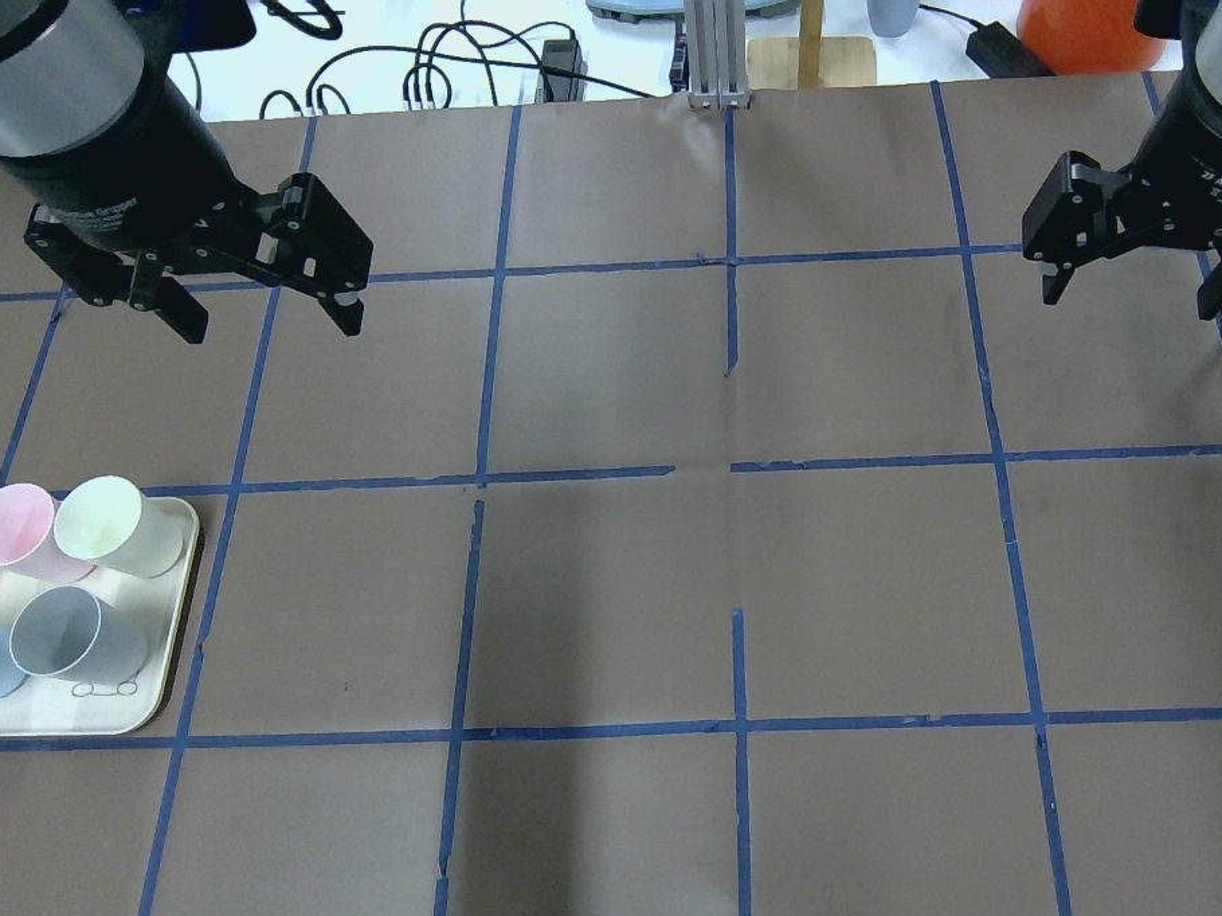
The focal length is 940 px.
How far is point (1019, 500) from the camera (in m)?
0.857
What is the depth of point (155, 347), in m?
0.986
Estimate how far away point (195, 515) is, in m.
0.888
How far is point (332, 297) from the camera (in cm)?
49.3
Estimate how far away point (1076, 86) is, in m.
1.055
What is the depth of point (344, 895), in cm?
74.7
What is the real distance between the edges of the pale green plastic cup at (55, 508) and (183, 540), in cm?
10.2
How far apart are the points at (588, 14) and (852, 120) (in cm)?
43.4
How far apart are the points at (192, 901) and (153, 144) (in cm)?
63.1
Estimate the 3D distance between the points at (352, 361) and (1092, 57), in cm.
91.0
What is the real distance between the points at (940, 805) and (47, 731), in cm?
76.3
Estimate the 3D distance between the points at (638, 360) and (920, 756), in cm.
45.8
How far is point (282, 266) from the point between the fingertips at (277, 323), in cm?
7.8
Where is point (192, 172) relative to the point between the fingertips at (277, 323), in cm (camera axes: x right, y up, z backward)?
2.4, 4.2, 12.9
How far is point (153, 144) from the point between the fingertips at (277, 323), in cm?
15.9
